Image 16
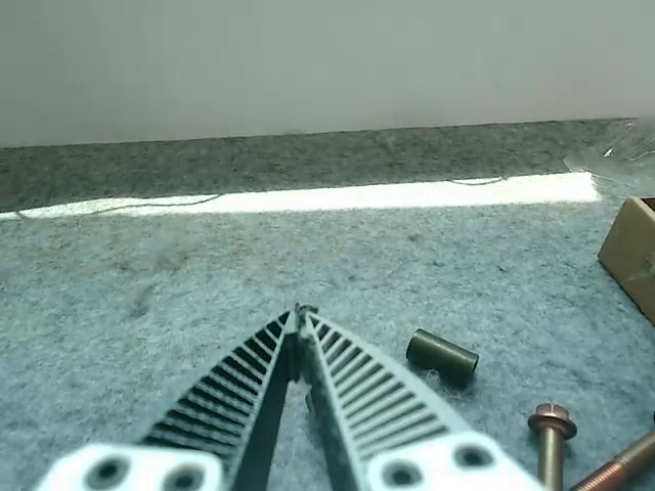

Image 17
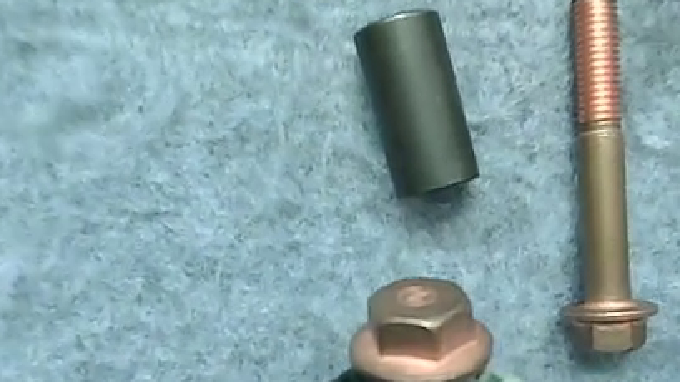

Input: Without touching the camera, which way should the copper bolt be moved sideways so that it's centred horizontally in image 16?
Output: left
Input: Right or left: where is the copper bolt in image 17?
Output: right
